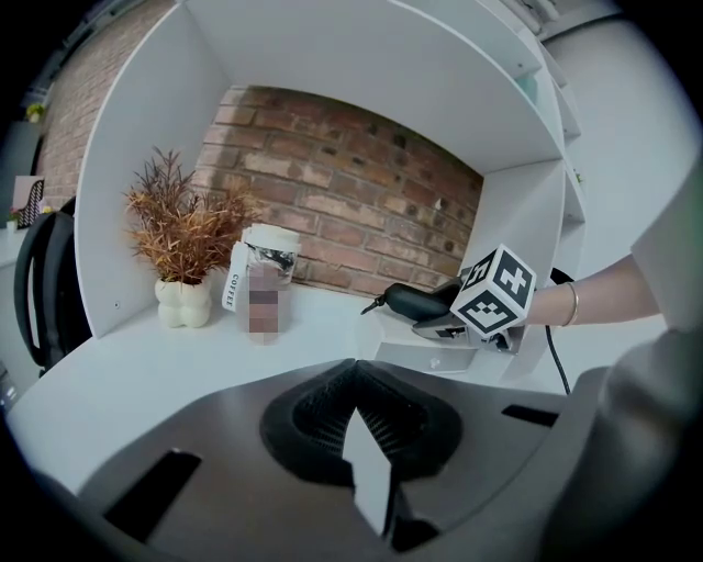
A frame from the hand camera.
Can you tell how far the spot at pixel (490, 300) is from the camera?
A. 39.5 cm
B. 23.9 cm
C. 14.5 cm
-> C
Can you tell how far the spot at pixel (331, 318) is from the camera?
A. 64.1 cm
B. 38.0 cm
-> B
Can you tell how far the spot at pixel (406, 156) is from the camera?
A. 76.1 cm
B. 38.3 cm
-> B
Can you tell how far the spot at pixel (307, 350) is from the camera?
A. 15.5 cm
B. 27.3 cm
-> B
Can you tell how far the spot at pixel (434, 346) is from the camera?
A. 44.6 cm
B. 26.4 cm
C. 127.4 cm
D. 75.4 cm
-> B
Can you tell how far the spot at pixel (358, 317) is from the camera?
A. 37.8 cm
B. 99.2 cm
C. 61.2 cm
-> A
